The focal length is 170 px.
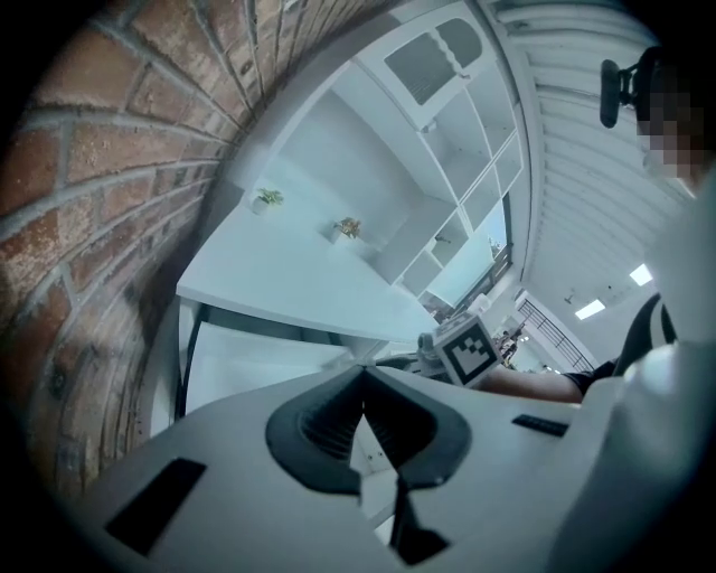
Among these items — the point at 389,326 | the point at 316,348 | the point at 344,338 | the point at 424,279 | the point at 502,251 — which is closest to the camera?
the point at 316,348

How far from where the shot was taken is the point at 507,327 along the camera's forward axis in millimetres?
3214

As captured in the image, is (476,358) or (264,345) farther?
(264,345)

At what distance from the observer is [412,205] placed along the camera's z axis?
36.87 inches

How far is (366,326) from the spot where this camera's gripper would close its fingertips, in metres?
0.24

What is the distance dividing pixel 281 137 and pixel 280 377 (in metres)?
0.59

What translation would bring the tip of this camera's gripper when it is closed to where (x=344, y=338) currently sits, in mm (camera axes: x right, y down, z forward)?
(-55, 106, 380)

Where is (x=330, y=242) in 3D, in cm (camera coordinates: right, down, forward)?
(-13.0, -19.1, 73.1)

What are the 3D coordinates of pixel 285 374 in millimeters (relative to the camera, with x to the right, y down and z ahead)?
(-173, 208, 350)

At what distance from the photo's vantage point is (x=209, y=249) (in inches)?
7.83

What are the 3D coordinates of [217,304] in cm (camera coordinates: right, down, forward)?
(-16.4, 2.3, 16.1)

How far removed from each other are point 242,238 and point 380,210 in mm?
765

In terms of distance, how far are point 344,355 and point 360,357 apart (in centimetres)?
4.5

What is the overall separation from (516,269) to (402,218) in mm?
4303

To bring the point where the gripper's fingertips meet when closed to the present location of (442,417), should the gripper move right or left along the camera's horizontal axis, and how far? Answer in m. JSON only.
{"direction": "right", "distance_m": 0.022}

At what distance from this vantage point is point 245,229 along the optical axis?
0.32m

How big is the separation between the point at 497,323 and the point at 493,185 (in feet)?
12.84

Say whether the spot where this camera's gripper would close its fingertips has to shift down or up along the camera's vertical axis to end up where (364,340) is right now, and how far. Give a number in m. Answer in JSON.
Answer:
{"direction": "down", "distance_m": 0.092}

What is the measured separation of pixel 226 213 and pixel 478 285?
3.87 metres

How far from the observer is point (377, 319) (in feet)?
1.34

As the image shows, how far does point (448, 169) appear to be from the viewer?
0.75m

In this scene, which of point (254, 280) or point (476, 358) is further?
point (254, 280)

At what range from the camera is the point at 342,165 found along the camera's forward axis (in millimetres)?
661

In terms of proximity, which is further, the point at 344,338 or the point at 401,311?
the point at 401,311

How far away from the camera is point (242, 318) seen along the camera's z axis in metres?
0.47

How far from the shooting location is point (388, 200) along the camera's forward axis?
86.3 centimetres

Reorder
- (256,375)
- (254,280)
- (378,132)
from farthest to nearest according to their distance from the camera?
(378,132) → (256,375) → (254,280)
